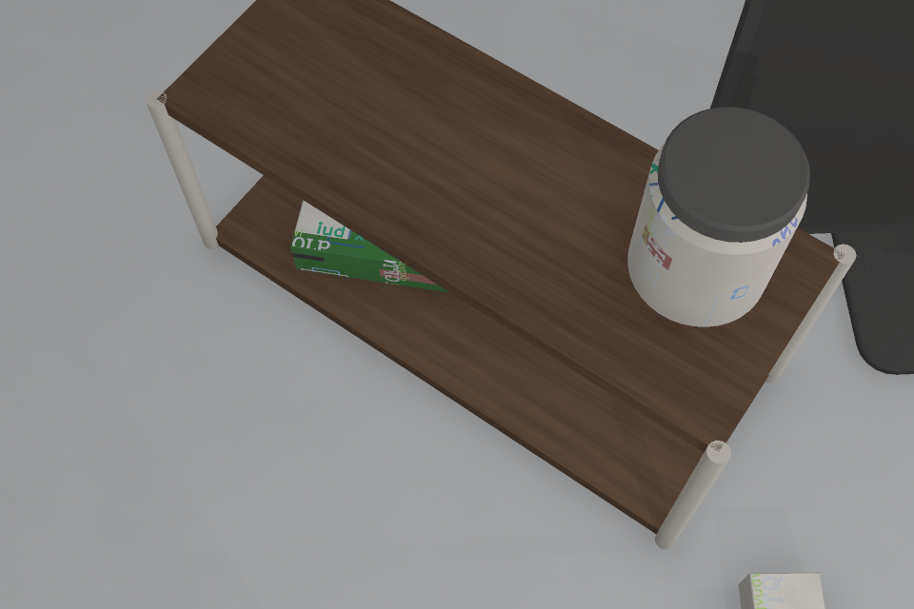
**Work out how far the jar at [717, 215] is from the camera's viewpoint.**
58.1 centimeters

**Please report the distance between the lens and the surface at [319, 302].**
88.6 centimeters

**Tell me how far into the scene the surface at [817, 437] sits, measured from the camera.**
84.9 centimeters

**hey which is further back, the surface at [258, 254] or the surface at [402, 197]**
The surface at [258, 254]

